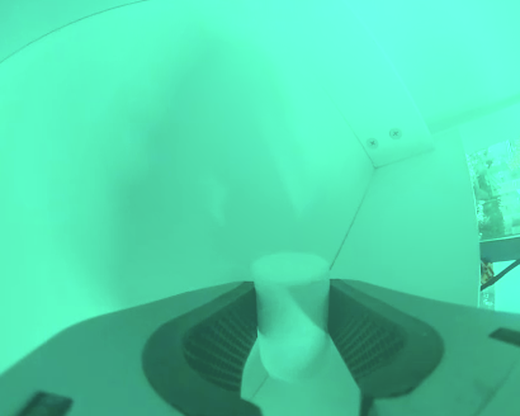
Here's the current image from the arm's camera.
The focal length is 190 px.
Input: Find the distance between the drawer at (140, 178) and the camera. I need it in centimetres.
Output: 10.4
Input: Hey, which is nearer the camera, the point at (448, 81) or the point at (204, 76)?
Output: point at (204, 76)
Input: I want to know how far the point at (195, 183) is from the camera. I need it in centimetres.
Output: 12.1
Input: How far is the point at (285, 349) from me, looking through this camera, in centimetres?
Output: 9.1
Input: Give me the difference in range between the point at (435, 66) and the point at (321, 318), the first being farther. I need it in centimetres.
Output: 17.8
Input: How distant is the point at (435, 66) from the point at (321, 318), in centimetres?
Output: 58.2
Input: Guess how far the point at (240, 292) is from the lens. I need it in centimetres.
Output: 8.9
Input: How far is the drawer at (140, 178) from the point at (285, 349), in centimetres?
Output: 12.3
